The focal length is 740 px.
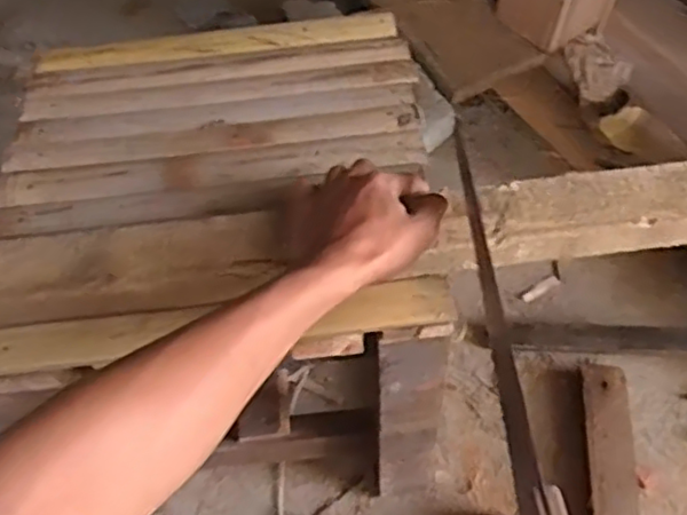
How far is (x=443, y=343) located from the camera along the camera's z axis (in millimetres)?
610

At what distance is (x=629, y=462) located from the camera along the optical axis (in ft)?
2.78

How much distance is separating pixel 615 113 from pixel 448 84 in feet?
0.86

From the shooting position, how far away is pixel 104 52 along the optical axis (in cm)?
74.2

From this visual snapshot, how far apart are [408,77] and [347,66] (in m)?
0.06

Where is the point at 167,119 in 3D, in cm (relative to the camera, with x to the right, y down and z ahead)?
(-16.7, -13.1, 70.2)

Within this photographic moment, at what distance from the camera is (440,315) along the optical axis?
0.57m

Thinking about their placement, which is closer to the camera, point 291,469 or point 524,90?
point 291,469

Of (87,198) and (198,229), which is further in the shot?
(87,198)

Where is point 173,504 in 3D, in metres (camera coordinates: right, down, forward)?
(-0.199, 0.289, 0.868)

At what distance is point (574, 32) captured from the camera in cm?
120.1

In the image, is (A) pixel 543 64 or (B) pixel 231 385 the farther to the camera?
(A) pixel 543 64

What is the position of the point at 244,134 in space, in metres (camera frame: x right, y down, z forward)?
(-0.092, -0.115, 0.690)

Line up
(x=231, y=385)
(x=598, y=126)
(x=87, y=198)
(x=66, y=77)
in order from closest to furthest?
(x=231, y=385), (x=87, y=198), (x=66, y=77), (x=598, y=126)

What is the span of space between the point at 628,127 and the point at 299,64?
0.61 meters

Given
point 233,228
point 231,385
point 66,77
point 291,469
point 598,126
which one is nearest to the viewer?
point 231,385

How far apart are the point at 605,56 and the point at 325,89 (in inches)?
26.81

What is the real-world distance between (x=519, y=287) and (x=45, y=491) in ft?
2.71

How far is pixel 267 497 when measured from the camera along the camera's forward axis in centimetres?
88.1

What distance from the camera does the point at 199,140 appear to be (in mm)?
688

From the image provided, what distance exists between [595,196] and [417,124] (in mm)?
186

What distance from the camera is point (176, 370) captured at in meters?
0.39

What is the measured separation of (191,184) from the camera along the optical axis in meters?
0.66
